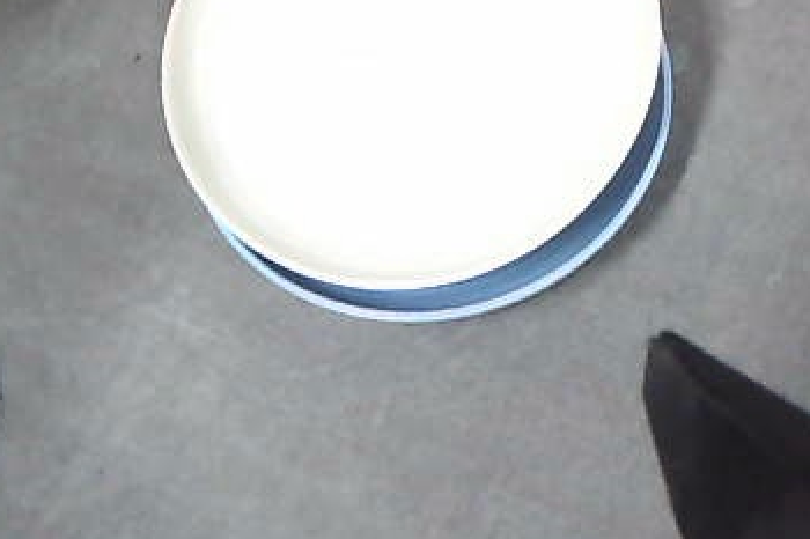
Prompt: Is the fingertip distance to the white plate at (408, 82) shorter than 42 cm? Write 1 for yes and 0 for no.
Response: 1

